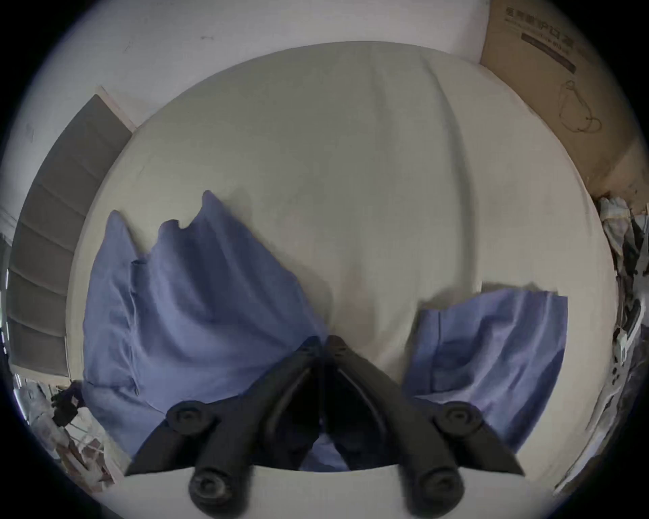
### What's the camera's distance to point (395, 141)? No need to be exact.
15 cm

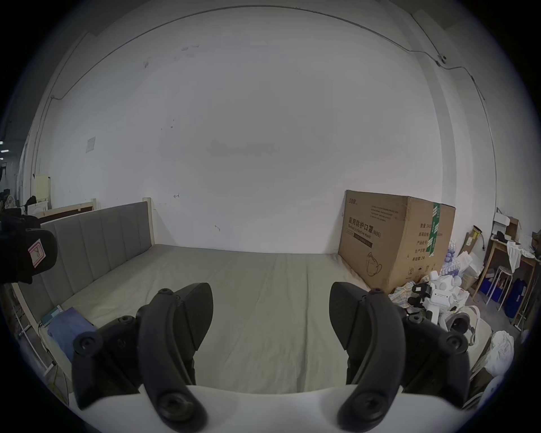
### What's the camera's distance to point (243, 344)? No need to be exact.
39 cm

